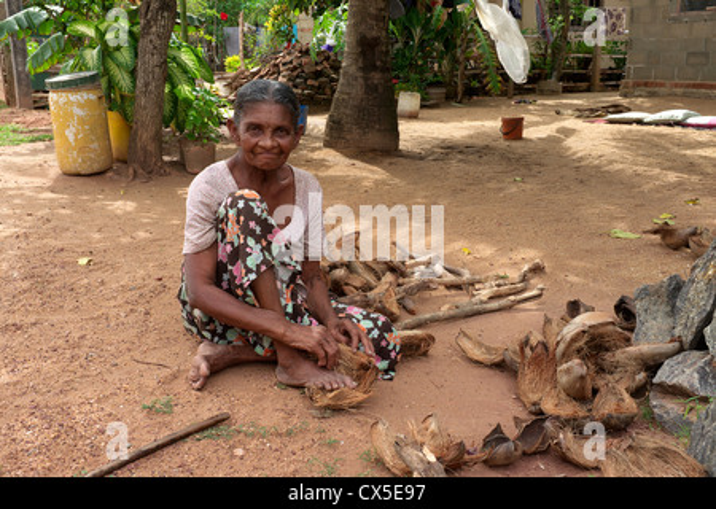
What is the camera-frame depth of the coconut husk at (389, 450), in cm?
175.6
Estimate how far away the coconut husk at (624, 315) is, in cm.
270.1
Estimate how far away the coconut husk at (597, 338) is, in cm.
237.9
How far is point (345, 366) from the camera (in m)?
2.135
